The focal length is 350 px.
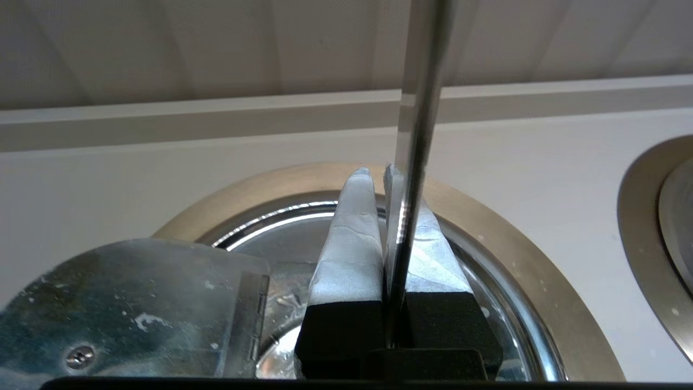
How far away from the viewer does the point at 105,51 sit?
27.3cm

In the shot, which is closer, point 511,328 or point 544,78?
point 511,328

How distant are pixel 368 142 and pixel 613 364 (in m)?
0.215

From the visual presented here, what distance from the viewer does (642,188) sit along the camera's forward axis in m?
0.269

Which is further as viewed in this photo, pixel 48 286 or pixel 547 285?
pixel 547 285

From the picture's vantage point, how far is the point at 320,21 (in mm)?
278

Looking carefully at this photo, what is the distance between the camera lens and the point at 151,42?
0.272 m

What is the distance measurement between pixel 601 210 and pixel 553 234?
48 millimetres

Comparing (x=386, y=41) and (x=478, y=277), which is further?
(x=386, y=41)

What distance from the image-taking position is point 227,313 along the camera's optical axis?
18.2 centimetres

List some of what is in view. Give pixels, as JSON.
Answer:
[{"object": "thin ladle handle", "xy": [417, 135]}]

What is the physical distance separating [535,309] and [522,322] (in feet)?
0.042

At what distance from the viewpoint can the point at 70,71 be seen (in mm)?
281

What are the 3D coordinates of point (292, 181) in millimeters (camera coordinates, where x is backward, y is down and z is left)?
(-257, -14, 40)

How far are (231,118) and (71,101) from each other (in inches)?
5.69

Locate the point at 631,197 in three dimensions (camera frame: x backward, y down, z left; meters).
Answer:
(-0.263, -0.002, -0.216)

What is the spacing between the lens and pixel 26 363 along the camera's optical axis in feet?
0.452

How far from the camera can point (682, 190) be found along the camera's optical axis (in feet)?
0.865
